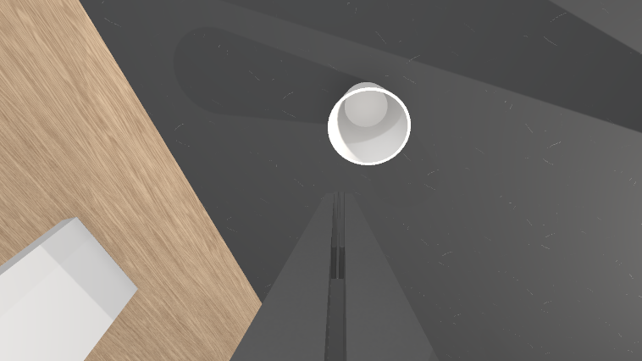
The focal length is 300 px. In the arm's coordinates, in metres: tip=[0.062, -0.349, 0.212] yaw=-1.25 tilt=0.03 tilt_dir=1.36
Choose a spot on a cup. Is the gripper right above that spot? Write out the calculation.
Cup: pixel (368, 124)
Where the gripper would land: (347, 74)
Gap right in the image ≈ 0.030 m
Gap up in the image ≈ -0.064 m
Image right, in the arm's axes = (cos(yaw), sin(yaw)) = (cos(-1.25), sin(-1.25)) = (0.315, -0.949)
Image up, in the arm's axes = (-sin(yaw), cos(yaw)) = (0.949, 0.315)
Move = gap right * image right + gap up * image up = 0.030 * (0.315, -0.949) + (-0.064) * (0.949, 0.315) = (-0.051, -0.049) m
Target = tip + move = (0.062, -0.349) + (-0.051, -0.049) = (0.011, -0.398) m
Distance to move = sqrt((-0.051)^2 + (-0.049)^2) = 0.071 m
Lined up (within 0.02 m)? 0.071 >= 0.02, so no
